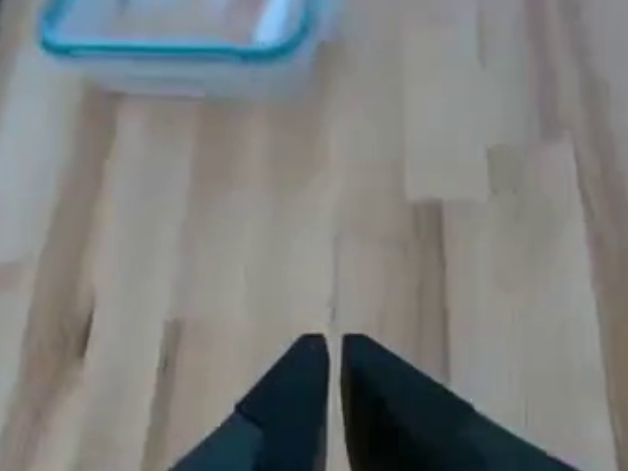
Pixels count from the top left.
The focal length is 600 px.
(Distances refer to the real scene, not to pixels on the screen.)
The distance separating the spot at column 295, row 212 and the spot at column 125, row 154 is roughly 13 cm.
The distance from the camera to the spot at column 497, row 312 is 30 cm.
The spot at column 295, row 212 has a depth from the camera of 35 cm.
